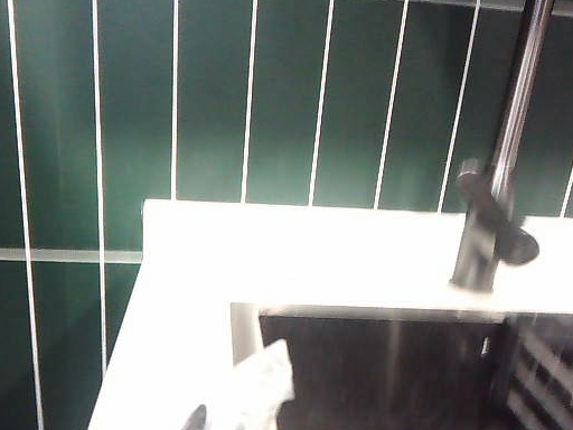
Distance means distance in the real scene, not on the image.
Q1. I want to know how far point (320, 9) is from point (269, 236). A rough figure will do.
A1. roughly 24 cm

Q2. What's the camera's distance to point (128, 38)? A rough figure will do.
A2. 50 cm from the camera.

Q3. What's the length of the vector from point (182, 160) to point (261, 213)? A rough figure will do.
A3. Roughly 10 cm.

